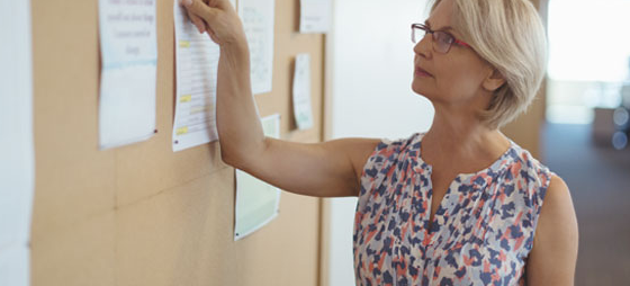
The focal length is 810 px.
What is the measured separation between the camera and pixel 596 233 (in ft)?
21.7

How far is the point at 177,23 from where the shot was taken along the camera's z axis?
1.40 metres

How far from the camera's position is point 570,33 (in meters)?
17.4

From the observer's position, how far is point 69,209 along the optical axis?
1111mm

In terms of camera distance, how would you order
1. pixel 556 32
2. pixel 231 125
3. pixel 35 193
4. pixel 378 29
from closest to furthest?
pixel 35 193 → pixel 231 125 → pixel 378 29 → pixel 556 32

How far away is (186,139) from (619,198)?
7641 millimetres

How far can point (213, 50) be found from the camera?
1.57 meters

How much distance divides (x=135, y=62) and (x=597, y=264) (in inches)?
200

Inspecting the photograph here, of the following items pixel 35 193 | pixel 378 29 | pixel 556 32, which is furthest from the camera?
pixel 556 32

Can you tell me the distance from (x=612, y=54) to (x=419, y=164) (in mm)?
16917

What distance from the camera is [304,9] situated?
2.04m

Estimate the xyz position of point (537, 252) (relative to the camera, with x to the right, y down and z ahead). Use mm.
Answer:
(455, 225, 1657)

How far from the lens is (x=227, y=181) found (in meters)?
1.70

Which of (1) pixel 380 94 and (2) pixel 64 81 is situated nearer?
(2) pixel 64 81

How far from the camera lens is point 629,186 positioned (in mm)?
9095

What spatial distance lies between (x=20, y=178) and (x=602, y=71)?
18.0m

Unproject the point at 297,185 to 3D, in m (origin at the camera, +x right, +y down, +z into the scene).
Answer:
(-0.04, 0.09, 1.77)

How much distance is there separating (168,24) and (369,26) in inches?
65.0

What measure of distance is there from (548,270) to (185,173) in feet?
2.51

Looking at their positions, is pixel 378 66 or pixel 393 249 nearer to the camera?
pixel 393 249

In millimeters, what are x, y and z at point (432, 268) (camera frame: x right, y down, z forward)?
(239, 255, 1646)

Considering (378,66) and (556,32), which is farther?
(556,32)

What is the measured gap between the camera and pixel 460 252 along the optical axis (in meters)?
1.63
